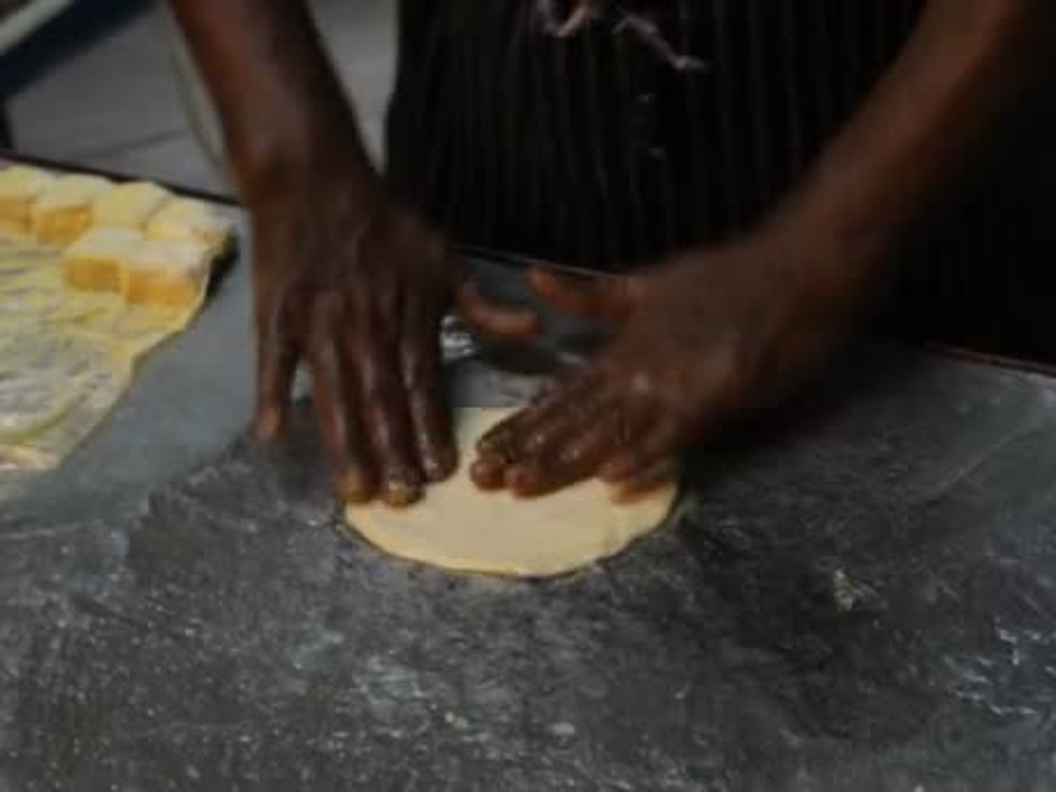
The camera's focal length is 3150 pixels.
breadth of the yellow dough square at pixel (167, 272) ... 0.04 metres.
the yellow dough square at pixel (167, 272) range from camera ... 1.58 metres.
